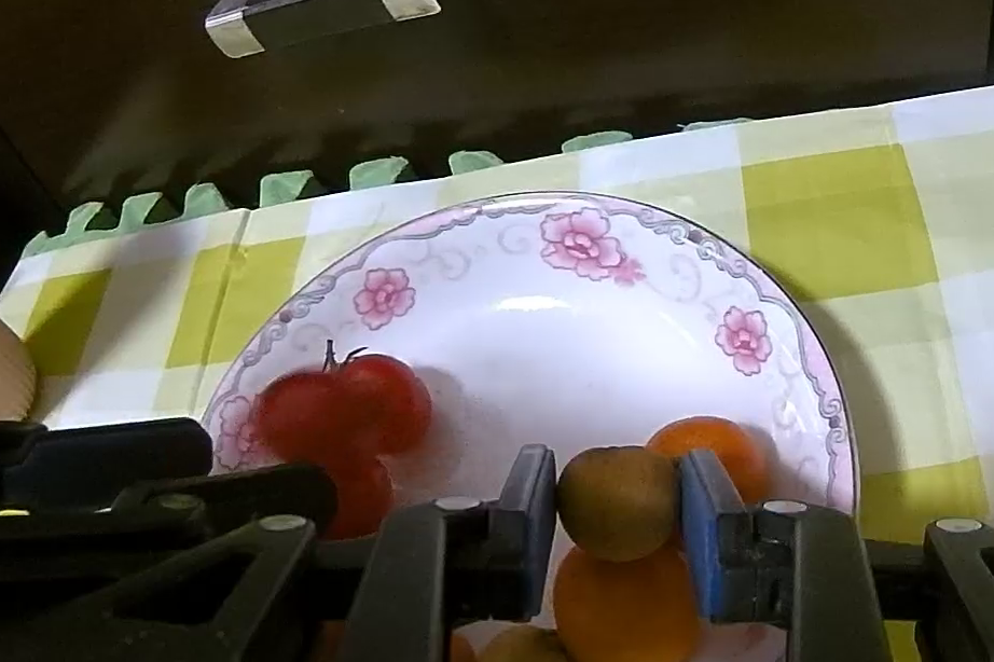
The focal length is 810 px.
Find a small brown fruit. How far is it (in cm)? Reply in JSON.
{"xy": [617, 502], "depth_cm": 13.6}
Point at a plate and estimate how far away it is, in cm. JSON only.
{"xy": [603, 243], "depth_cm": 23.3}
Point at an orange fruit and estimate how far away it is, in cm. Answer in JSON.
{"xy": [625, 617], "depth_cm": 15.9}
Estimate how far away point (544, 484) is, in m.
0.124
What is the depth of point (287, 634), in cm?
7.4
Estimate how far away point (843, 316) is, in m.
0.227
